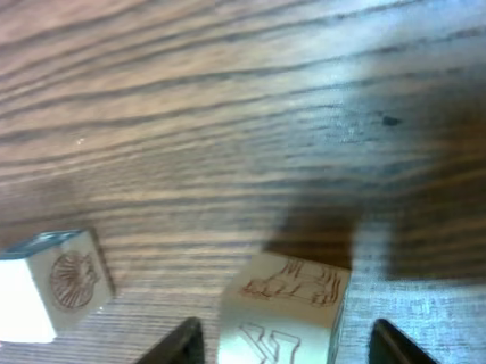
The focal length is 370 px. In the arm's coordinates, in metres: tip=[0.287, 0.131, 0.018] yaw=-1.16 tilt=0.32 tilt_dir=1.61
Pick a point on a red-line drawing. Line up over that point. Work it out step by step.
Red-line drawing: at (309, 286)
Going straight down, the gripper lands at: (284, 338)
Error right in the picture ~ 0.003 m
Error up in the picture ~ 0.009 m
Picture right, in the arm's axes = (cos(yaw), sin(yaw)) = (cos(-1.16), sin(-1.16)) = (0.399, -0.917)
Picture up, in the arm's axes = (-sin(yaw), cos(yaw)) = (0.917, 0.399)
Move = error right * picture right + error up * picture up = 0.003 * (0.399, -0.917) + 0.009 * (0.917, 0.399) = (0.009, 0.001) m
New position = tip + move = (0.287, 0.131) + (0.009, 0.001) = (0.296, 0.132) m
Distance to move = sqrt(0.009**2 + 0.001**2) = 0.009 m
Already lined up (within 0.02 m)? 0.009 < 0.02, so yes
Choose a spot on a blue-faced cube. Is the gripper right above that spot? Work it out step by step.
Blue-faced cube: at (41, 283)
Going straight down, the gripper lands at: (284, 338)
Error right in the picture ~ -0.087 m
Error up in the picture ~ -0.001 m
Picture right, in the arm's axes = (cos(yaw), sin(yaw)) = (cos(-1.16), sin(-1.16)) = (0.399, -0.917)
Picture up, in the arm's axes = (-sin(yaw), cos(yaw)) = (0.917, 0.399)
Move = error right * picture right + error up * picture up = -0.087 * (0.399, -0.917) + (-0.001) * (0.917, 0.399) = (-0.036, 0.079) m
New position = tip + move = (0.287, 0.131) + (-0.036, 0.079) = (0.251, 0.210) m
Distance to move = sqrt((-0.036)**2 + 0.079**2) = 0.087 m
Lined up (within 0.02 m)? 0.087 >= 0.02, so no
